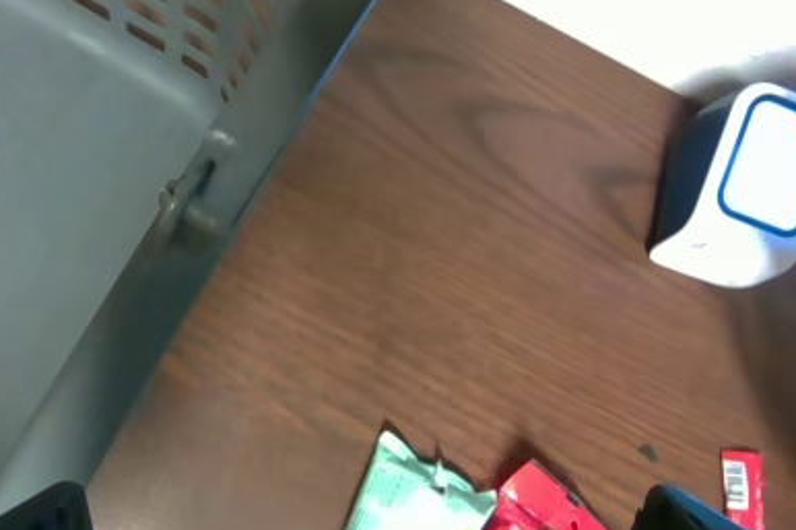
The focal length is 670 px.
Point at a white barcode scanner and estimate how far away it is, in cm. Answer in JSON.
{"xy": [745, 182], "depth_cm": 44.4}
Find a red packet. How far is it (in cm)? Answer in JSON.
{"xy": [745, 467], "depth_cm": 48.4}
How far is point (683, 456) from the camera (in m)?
0.476
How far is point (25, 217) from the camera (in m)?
0.380
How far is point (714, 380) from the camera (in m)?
0.493
